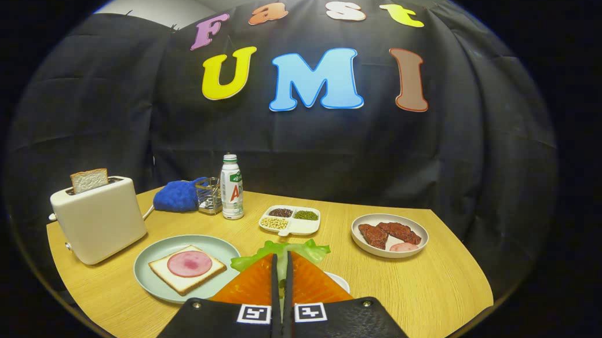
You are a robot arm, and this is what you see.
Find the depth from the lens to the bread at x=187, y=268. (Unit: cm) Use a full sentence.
In this image, the depth of the bread at x=187, y=268 is roughly 24.0 centimeters.
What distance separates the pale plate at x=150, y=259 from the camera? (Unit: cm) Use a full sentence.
Looking through the camera, the pale plate at x=150, y=259 is about 23.4 centimeters away.
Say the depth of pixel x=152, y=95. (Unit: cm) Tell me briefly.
Pixel x=152, y=95 appears at a camera distance of 86.7 centimeters.
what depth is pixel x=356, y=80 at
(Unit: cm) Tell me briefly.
Pixel x=356, y=80 appears at a camera distance of 60.3 centimeters.
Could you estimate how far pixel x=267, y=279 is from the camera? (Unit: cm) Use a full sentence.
Relative to the camera, pixel x=267, y=279 sits at a depth of 9.5 centimeters.
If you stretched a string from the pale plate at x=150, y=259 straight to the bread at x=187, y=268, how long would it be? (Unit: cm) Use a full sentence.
The pale plate at x=150, y=259 and the bread at x=187, y=268 sit about 8.9 centimeters from each other.
